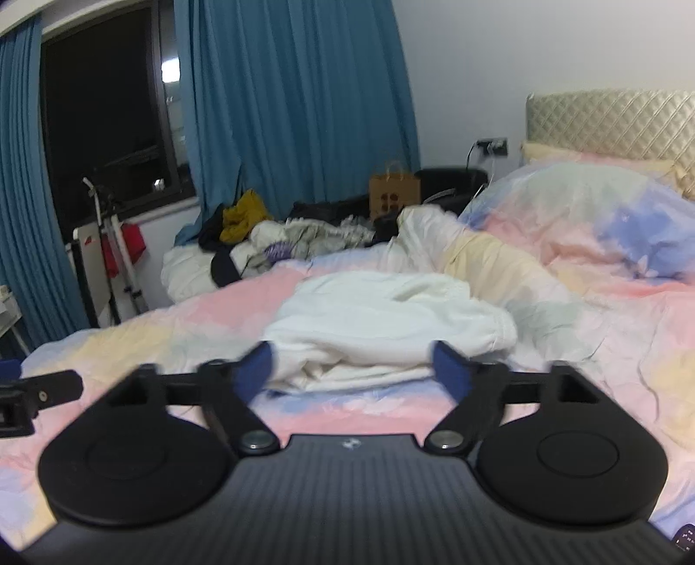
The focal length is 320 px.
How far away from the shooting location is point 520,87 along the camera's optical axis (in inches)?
53.57

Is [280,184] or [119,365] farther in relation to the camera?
[280,184]

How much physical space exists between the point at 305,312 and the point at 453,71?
200.9cm

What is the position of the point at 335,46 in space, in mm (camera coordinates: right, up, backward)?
(-120, 1618, -1838)

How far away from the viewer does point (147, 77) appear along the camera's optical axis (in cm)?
154.1

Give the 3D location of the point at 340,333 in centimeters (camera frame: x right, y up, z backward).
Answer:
(-1.8, -7.7, -45.5)

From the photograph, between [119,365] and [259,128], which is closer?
[119,365]

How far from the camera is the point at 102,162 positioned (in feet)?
5.071

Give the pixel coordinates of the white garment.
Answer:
(391,322)

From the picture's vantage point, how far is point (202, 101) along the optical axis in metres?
1.530

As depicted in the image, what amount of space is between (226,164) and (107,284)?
0.947 meters

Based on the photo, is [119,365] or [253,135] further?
[253,135]

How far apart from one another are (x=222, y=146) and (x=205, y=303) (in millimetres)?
1301

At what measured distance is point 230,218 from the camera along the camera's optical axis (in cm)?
156.5

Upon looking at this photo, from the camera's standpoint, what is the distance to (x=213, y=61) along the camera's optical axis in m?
1.498

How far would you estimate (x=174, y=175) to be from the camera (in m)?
1.812

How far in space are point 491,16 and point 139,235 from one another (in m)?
2.439

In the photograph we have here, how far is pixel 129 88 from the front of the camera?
4.925ft
